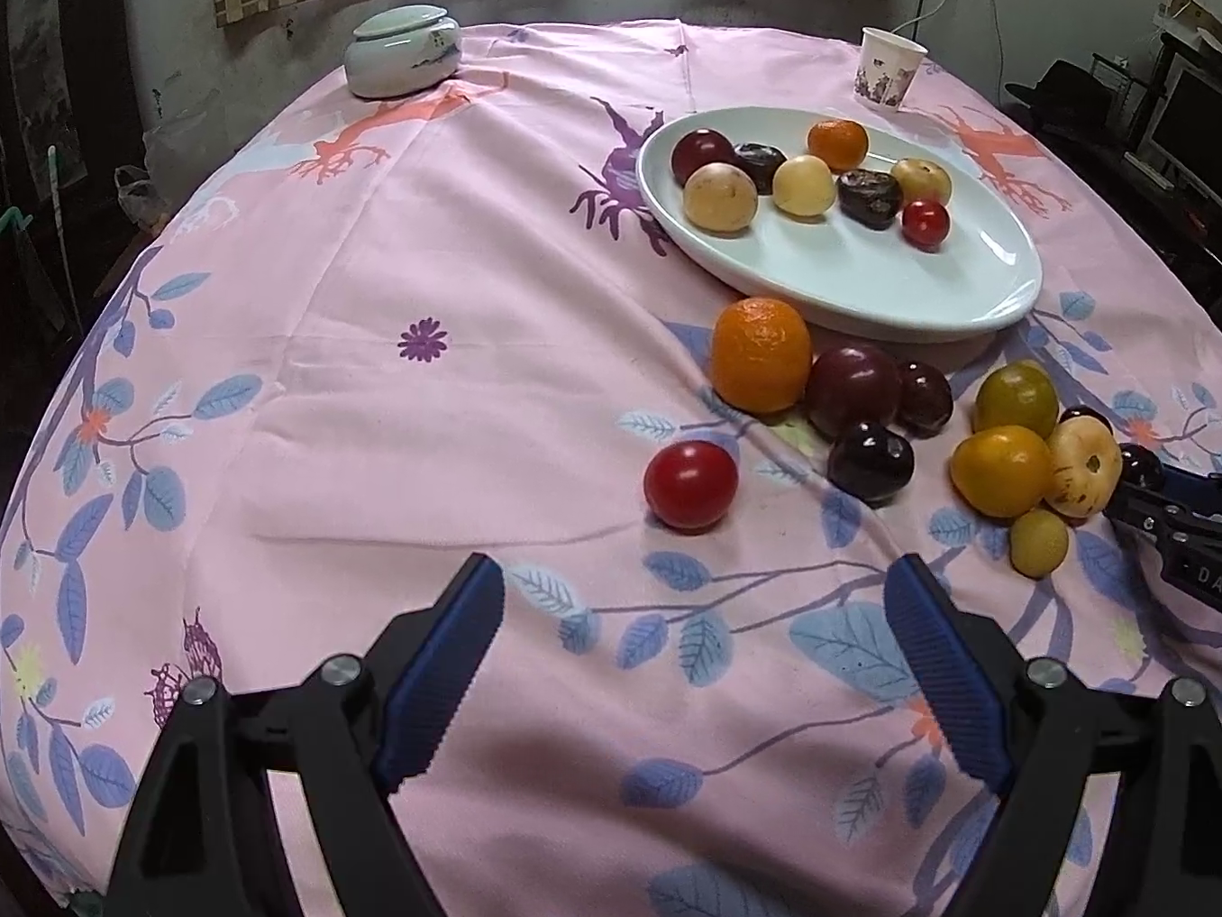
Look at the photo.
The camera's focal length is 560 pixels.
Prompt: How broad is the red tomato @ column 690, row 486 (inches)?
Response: approximately 1.2 inches

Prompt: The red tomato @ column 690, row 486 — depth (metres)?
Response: approximately 0.179 metres

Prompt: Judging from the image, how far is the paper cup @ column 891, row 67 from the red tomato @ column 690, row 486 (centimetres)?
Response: approximately 51.2 centimetres

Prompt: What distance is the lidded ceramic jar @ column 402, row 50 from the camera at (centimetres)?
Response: approximately 42.1 centimetres

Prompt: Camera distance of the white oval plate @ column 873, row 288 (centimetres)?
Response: approximately 28.6 centimetres

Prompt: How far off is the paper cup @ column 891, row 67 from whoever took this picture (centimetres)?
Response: approximately 46.3 centimetres

